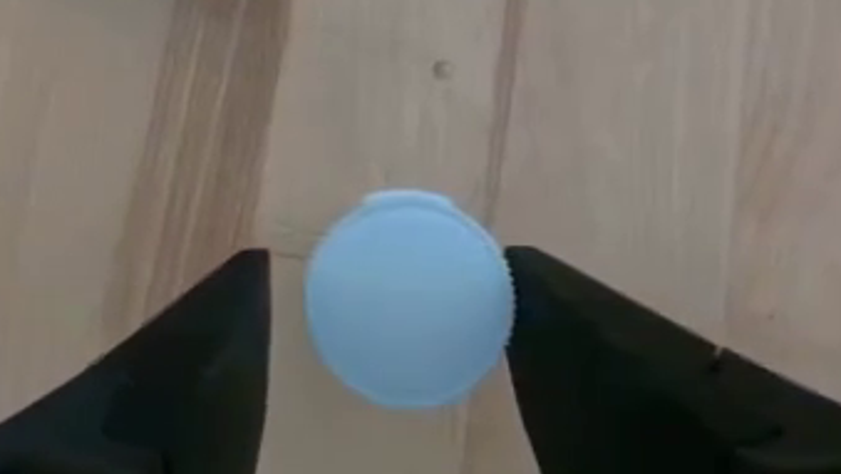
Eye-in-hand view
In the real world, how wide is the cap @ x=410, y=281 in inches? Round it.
1 inch
